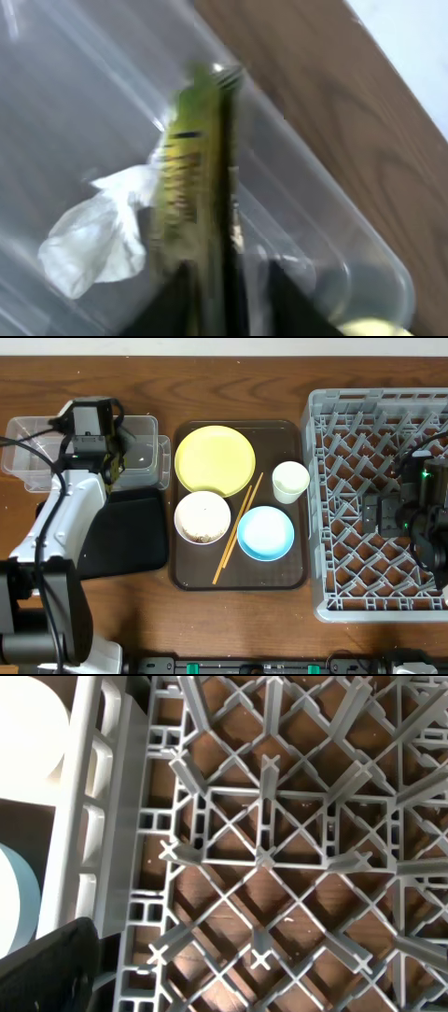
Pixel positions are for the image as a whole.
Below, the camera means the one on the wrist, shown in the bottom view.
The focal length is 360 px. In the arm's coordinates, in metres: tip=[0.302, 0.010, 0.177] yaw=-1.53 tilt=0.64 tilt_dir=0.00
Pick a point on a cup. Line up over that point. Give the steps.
Cup: at (0, 729)
Going straight down, the gripper lands at: (261, 913)
Error right in the image ~ -0.154 m
Error up in the image ~ 0.106 m
Image right, in the arm's axes = (cos(yaw), sin(yaw)) = (cos(-1.53), sin(-1.53)) = (0.041, -0.999)
Image up, in the arm's axes = (-sin(yaw), cos(yaw)) = (0.999, 0.041)
Move = error right * image right + error up * image up = -0.154 * (0.041, -0.999) + 0.106 * (0.999, 0.041) = (0.100, 0.158) m
Target = tip + move = (0.302, 0.010) + (0.100, 0.158) = (0.402, 0.168) m
Distance to move = sqrt(0.100**2 + 0.158**2) = 0.187 m
Lined up already (within 0.02 m)? 0.187 >= 0.02, so no
